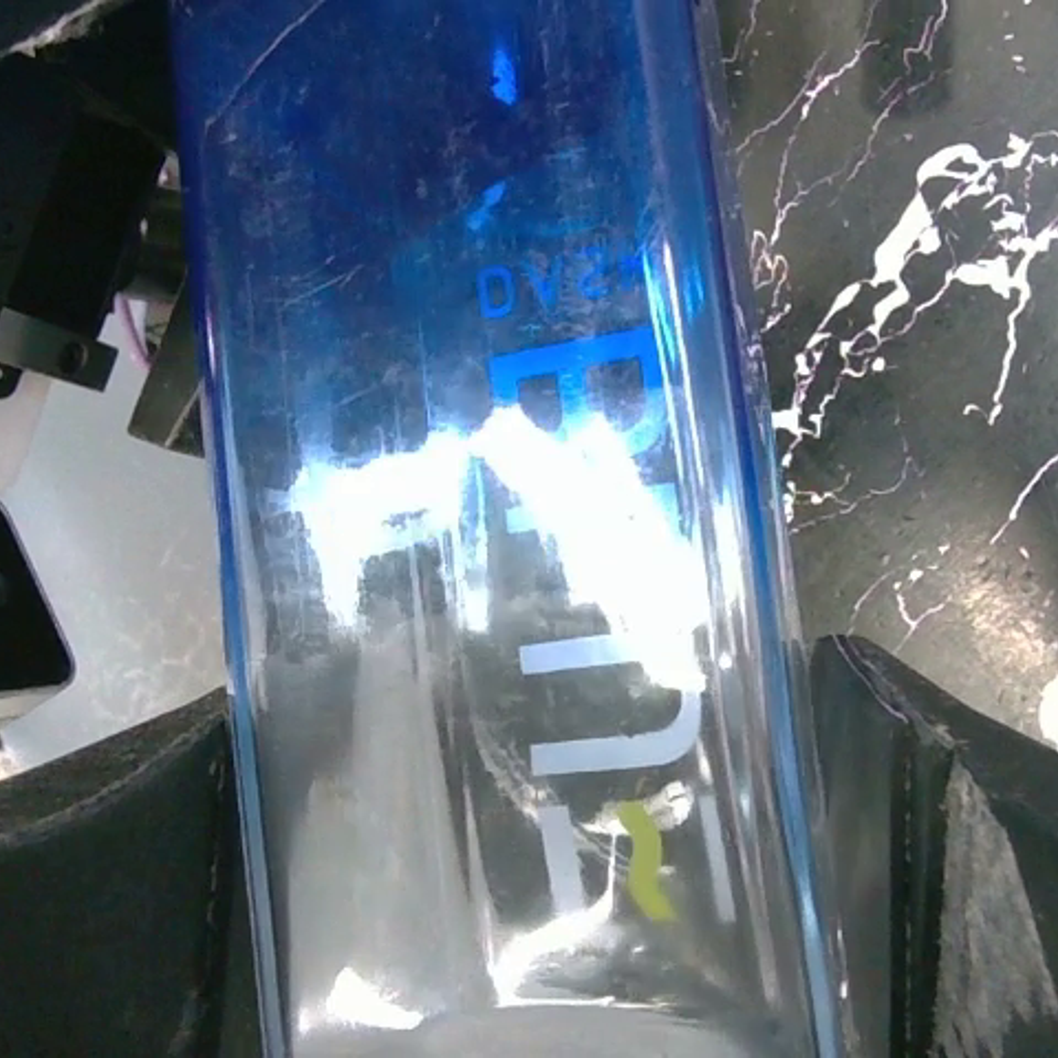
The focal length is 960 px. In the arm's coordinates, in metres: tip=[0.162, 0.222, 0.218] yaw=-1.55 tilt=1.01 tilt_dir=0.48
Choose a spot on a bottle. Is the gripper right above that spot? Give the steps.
Bottle: pixel (527, 792)
Spot straight below the gripper: (964, 581)
Error right in the image ≈ 0.024 m (measured in the arm's xy plane; from this camera angle, the point appears left of the landing spot)
Error up in the image ≈ -0.008 m
Image right, in the arm's axes = (cos(yaw), sin(yaw)) = (cos(-1.55), sin(-1.55)) = (0.021, -1.000)
Image up, in the arm's axes = (-sin(yaw), cos(yaw)) = (1.000, 0.021)
Move = error right × image right + error up × image up = 0.024 × (0.021, -1.000) + (-0.008) × (1.000, 0.021) = (-0.007, -0.024) m
Target = tip + move = (0.162, 0.222) + (-0.007, -0.024) = (0.155, 0.198) m
Length of the move = √((-0.007)² + (-0.024)²) = 0.025 m
Lined up (within 0.02 m)? 0.025 ≥ 0.02, so no
